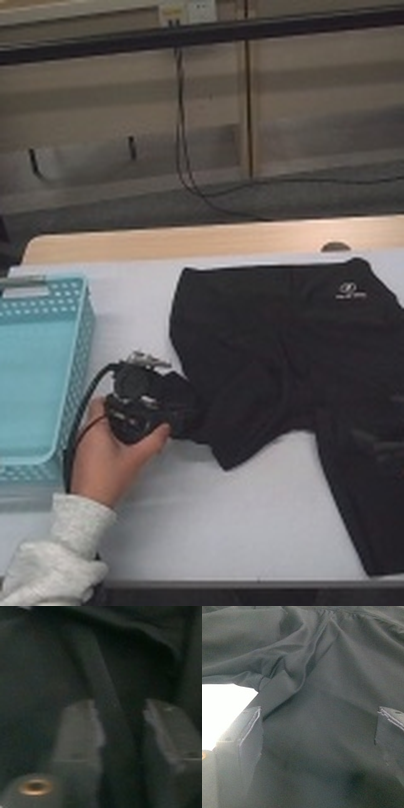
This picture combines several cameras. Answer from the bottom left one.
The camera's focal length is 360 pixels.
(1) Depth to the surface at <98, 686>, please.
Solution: Roughly 0.119 metres
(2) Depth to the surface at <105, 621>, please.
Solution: Roughly 0.130 metres
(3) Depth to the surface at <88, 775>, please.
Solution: Roughly 0.073 metres
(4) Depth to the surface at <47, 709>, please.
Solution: Roughly 0.111 metres
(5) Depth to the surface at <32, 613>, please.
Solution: Roughly 0.122 metres
